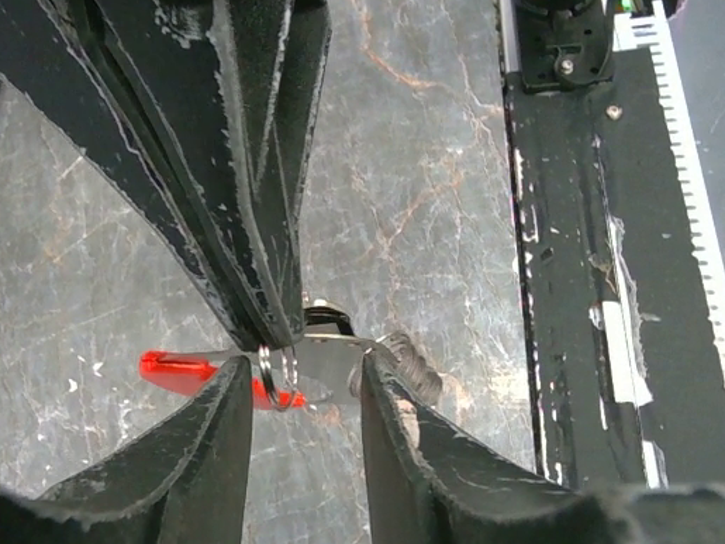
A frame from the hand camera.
Where along the depth axis is the spot at pixel (x=628, y=484), counting from the camera?
a. 177 mm
b. 382 mm
c. 82 mm
d. 827 mm
b
At what distance from the camera does the spot at pixel (x=701, y=455) appear?
a. 381 mm
b. 216 mm
a
Tell me if the spot at pixel (x=448, y=264) is beyond 220 mm from the camera.
a. Yes
b. No
a
What distance is there between the spot at pixel (x=424, y=322) and the spot at pixel (x=701, y=455)?
a. 126 mm
b. 83 mm
c. 190 mm
c
So how far away from us is the spot at pixel (x=123, y=186) in this picture?
a. 157 mm
b. 104 mm
c. 46 mm
d. 69 mm
b
